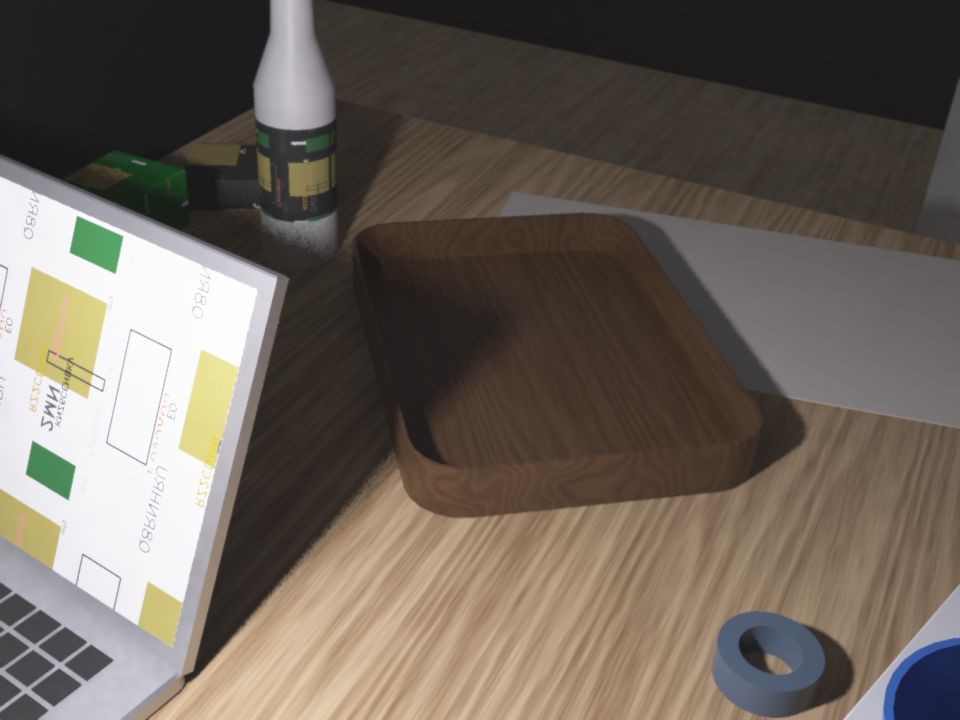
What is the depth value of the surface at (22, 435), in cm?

61.1 centimeters

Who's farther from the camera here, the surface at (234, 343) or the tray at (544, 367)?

The tray at (544, 367)

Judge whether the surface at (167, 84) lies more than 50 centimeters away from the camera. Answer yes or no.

Yes

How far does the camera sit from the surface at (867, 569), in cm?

66.9 centimeters

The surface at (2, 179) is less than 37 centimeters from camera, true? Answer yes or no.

No

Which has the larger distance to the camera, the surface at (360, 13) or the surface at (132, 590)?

The surface at (360, 13)

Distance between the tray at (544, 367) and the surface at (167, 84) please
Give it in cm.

48.6 centimeters

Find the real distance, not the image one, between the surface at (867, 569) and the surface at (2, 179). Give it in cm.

51.3 centimeters

